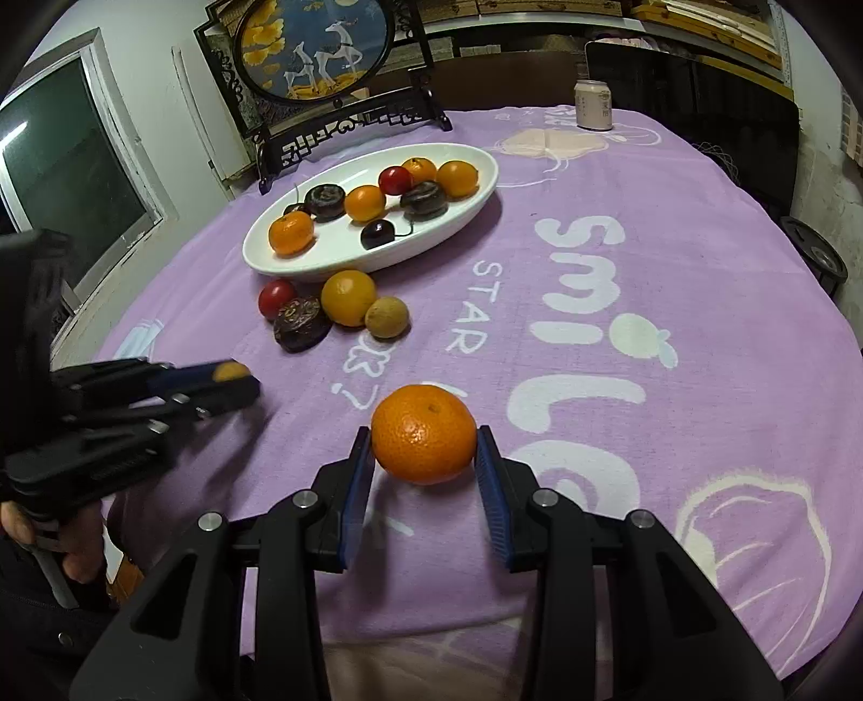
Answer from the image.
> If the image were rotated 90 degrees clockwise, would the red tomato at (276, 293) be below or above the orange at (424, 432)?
Above
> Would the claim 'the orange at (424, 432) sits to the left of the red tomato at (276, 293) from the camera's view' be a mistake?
Yes
